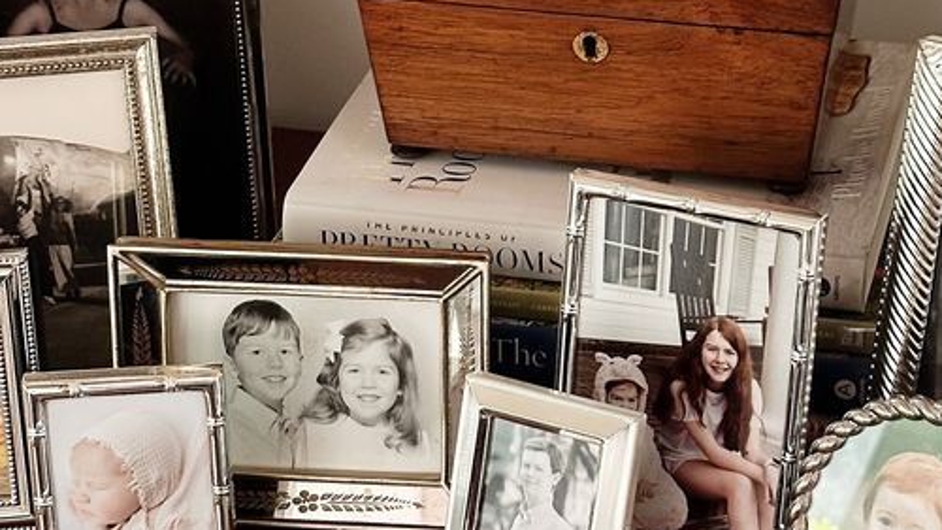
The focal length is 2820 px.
> At what distance from the camera does the book titled the principles of pretty rooms appear? Measure in feet.
5.1 feet
> Measure the book titled the principles of pretty rooms for me, longest side. Measure in feet.
1.1 feet
> Give me the depth of the wooden tea caddy box. Measure in feet.
4.9 feet
